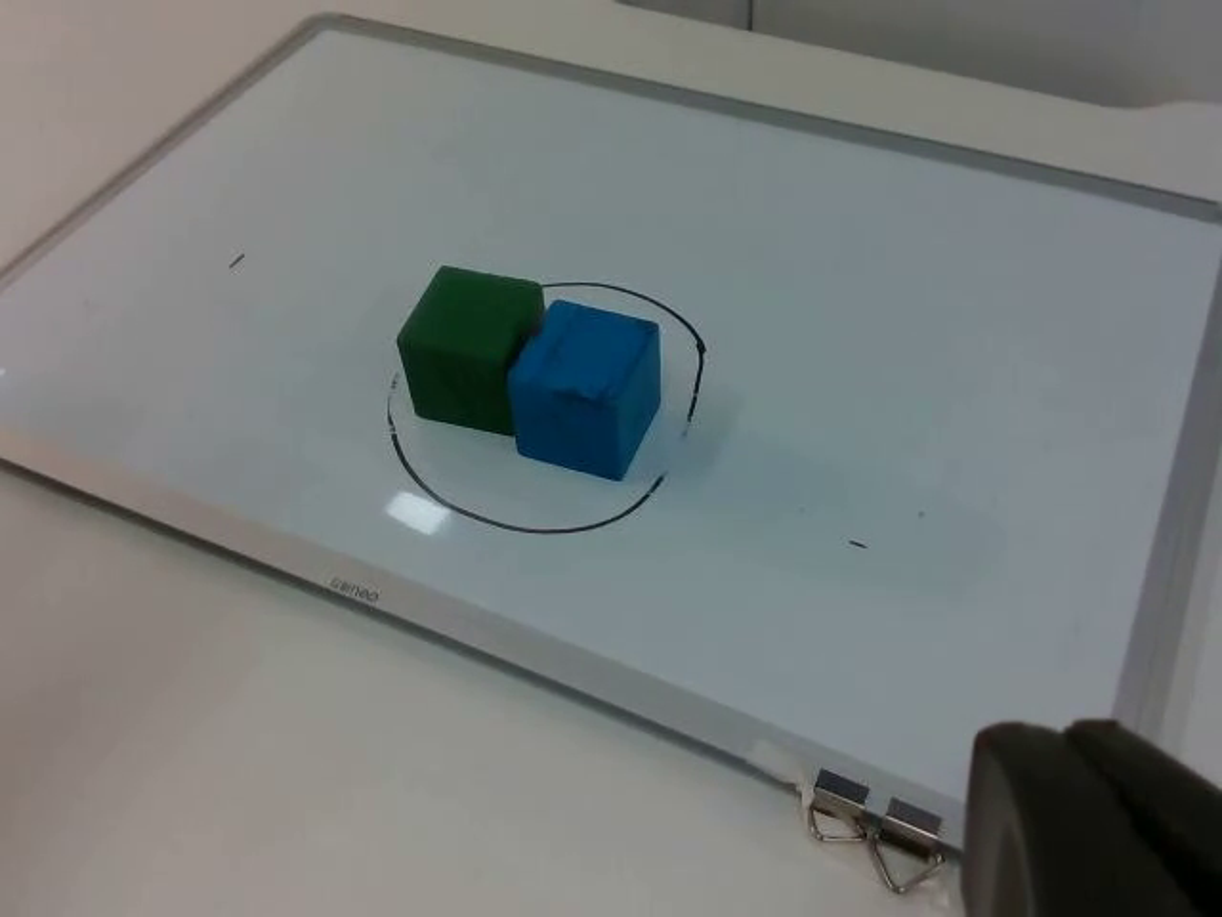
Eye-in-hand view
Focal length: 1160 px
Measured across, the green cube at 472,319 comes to 5.0 centimeters.
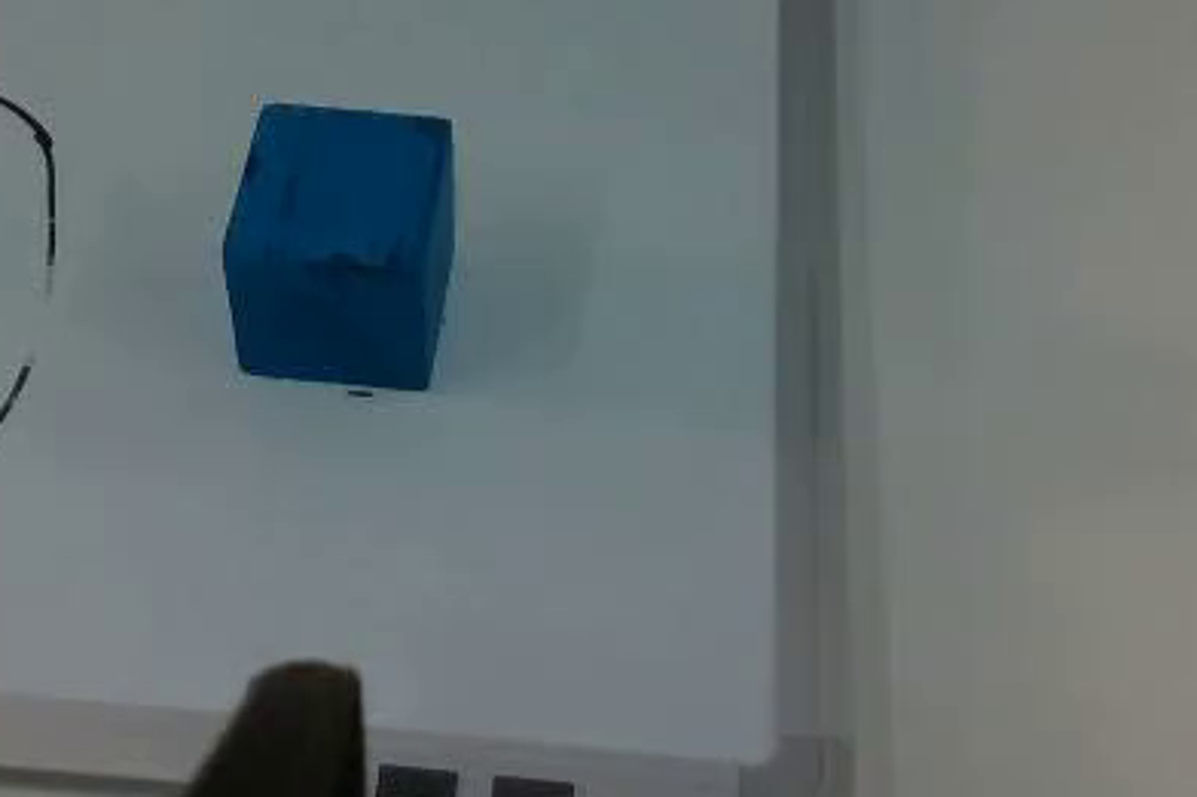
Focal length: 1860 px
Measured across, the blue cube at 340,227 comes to 5.5 centimeters.
